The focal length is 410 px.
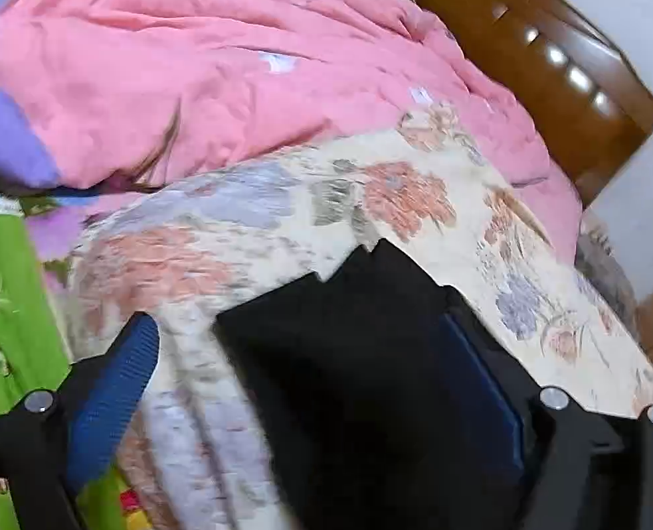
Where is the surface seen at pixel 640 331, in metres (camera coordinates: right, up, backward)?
(1.384, -0.347, -1.410)

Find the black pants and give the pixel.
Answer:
(368, 371)

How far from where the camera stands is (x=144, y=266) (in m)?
0.183

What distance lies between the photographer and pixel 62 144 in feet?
0.941

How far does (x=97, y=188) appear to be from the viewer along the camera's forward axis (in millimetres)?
323

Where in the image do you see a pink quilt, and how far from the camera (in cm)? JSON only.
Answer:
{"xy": [202, 52], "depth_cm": 41.2}

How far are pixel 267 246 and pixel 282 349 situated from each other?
66 millimetres

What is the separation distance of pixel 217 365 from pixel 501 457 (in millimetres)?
131

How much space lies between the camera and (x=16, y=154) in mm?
251

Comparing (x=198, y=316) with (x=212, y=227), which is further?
(x=212, y=227)

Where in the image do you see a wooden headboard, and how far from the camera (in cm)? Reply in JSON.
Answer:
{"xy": [512, 19], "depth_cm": 137.4}

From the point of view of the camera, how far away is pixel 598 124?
1.342m

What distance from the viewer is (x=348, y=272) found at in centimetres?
22.6

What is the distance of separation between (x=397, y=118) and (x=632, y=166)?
149.6 cm

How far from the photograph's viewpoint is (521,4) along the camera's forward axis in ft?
4.410

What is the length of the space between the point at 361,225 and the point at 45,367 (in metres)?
0.234

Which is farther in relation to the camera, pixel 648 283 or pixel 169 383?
pixel 648 283

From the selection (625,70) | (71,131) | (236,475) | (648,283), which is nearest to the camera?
(236,475)

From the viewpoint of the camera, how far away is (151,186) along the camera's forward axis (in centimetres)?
35.0

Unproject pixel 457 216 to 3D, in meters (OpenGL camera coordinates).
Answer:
(0.140, 0.049, -0.422)

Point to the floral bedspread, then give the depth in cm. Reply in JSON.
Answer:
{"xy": [273, 224], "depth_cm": 23.6}
